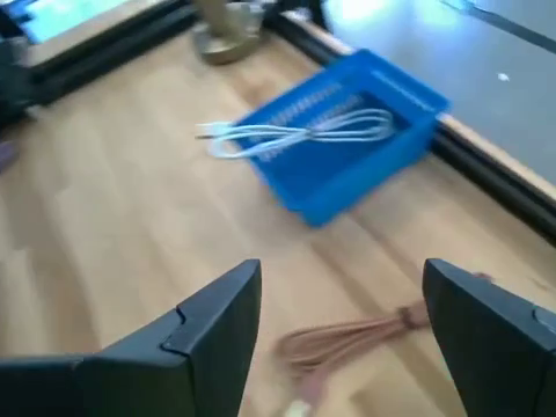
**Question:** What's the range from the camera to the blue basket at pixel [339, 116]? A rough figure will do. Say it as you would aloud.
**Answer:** thirty-six centimetres

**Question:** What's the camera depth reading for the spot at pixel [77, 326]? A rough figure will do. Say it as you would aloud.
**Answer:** thirty-three centimetres

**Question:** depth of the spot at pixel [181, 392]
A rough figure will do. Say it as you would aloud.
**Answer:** six centimetres

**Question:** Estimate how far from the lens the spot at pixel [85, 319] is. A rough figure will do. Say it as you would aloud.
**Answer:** thirty-three centimetres

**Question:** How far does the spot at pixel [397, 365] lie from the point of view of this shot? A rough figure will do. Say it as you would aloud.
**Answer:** twenty-five centimetres

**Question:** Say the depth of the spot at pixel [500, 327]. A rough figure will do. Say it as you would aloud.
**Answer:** seven centimetres

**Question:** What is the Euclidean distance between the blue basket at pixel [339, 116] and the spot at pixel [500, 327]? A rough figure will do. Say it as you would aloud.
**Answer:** thirty-two centimetres

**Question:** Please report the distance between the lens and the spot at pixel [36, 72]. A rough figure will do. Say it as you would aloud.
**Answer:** fifty-five centimetres

